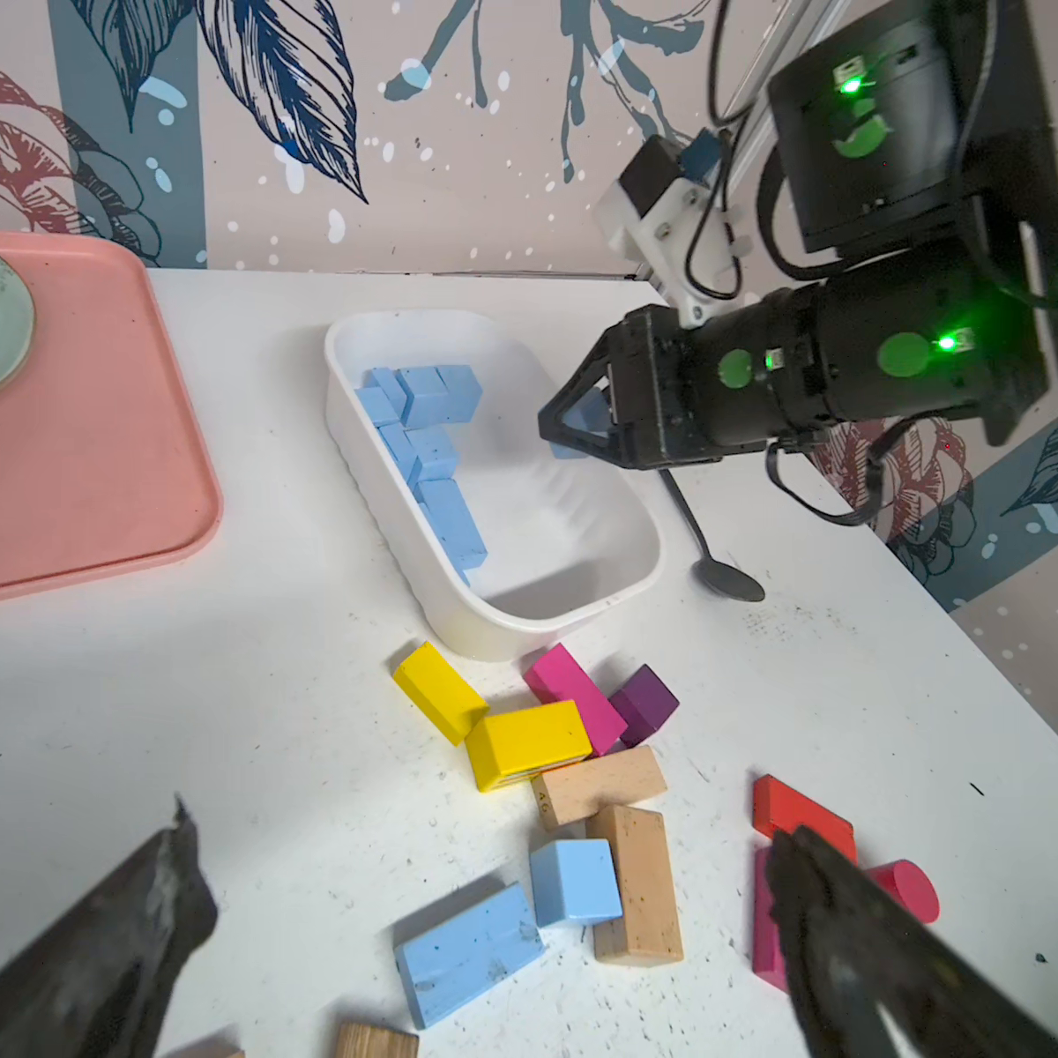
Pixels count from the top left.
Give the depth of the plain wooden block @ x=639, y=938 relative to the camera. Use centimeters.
26.5

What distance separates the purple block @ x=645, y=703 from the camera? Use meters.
0.346

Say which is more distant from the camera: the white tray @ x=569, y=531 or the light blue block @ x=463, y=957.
white tray

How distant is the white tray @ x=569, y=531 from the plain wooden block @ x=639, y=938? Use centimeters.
24.3

